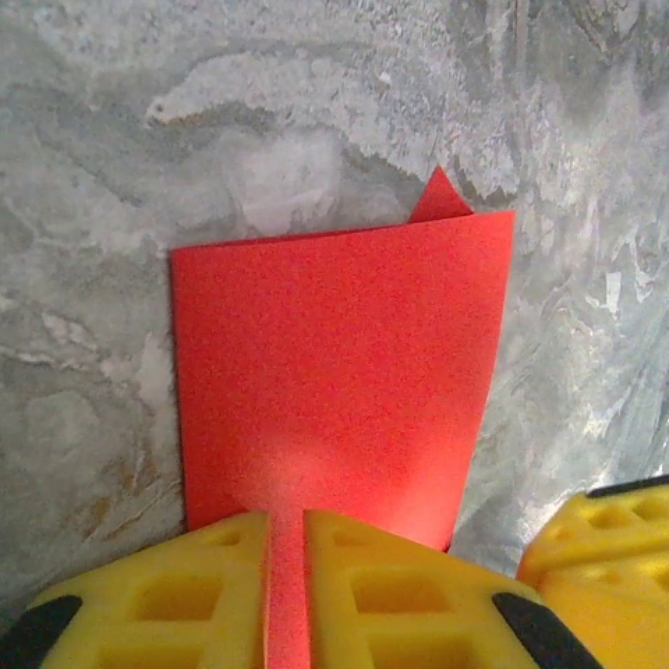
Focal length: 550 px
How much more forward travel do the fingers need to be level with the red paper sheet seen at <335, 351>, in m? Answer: Around 0.019 m forward.
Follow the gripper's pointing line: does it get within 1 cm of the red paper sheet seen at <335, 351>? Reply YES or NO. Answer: NO.
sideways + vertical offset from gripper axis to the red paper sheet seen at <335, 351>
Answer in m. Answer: You'd move 0.009 m right and 0.027 m up.
